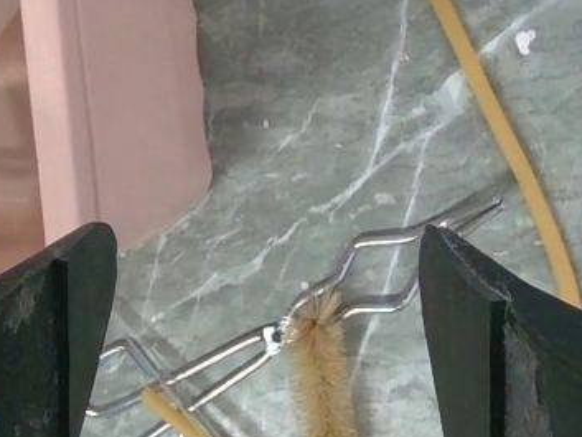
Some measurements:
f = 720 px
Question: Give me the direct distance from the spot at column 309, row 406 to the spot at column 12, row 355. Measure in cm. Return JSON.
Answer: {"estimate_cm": 22.8}

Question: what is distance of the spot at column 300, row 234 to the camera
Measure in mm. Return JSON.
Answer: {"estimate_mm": 323}

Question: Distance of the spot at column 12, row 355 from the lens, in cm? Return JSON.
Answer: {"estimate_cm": 10.0}

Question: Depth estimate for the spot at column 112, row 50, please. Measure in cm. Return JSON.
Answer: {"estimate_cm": 21.6}

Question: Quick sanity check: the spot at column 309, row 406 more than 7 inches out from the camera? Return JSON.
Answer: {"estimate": true}

